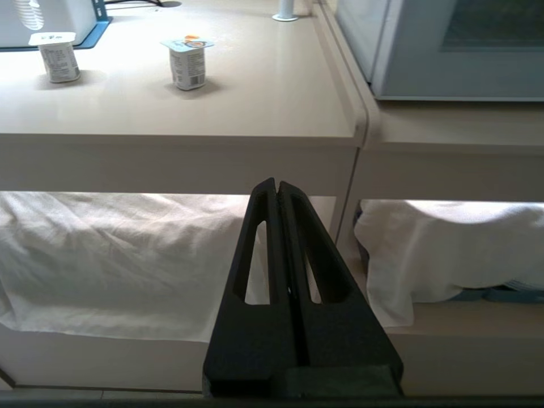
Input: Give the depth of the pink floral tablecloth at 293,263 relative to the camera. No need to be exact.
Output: I don't see any pink floral tablecloth in this image.
